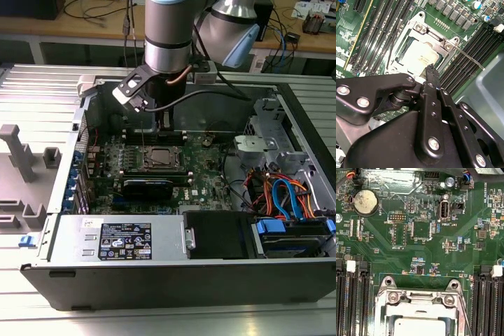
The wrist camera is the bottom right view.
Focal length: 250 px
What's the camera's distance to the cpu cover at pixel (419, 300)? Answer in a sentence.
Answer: The z-distance from the camera to the cpu cover at pixel (419, 300) is 20.4 cm.
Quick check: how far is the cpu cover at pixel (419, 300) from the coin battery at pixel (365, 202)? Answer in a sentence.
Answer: The cpu cover at pixel (419, 300) and the coin battery at pixel (365, 202) sit about 9.3 cm from each other.
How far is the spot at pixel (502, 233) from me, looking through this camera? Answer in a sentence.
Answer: Looking through the camera, the spot at pixel (502, 233) is about 21.7 cm away.
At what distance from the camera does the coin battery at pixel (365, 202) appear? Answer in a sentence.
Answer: The camera is separated from the coin battery at pixel (365, 202) by 20.3 cm.
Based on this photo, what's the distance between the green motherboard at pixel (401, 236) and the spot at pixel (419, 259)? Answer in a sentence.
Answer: The actual distance between the green motherboard at pixel (401, 236) and the spot at pixel (419, 259) is close to 2.5 cm.
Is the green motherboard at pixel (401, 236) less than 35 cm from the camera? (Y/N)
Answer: Y
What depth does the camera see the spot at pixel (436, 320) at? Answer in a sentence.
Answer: From the lens, the spot at pixel (436, 320) is about 20.2 cm away.
